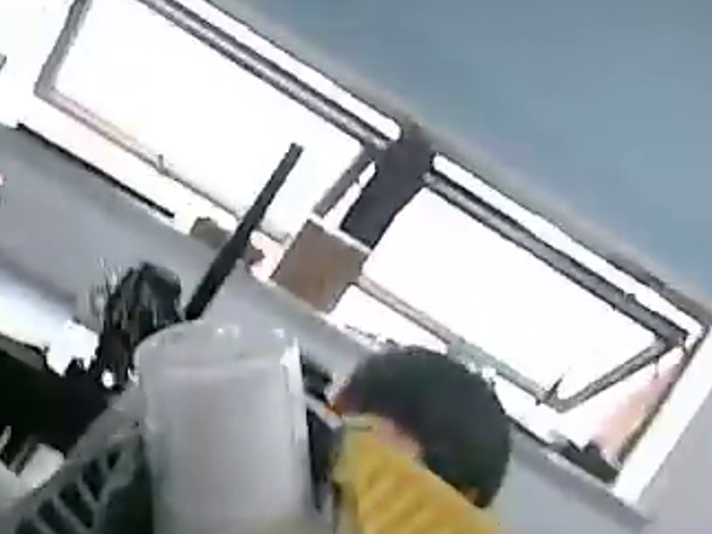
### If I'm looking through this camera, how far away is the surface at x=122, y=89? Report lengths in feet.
5.4 feet

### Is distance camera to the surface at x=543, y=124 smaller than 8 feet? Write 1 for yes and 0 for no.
1

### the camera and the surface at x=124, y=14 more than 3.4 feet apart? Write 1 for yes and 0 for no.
1

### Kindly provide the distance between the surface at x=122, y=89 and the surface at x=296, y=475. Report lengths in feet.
5.3 feet

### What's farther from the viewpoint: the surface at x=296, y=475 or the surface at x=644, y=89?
The surface at x=644, y=89

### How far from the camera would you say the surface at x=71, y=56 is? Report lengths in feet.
5.3 feet

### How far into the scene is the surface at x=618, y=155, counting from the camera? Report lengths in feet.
5.7 feet

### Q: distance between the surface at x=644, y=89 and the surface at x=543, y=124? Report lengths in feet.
0.6 feet

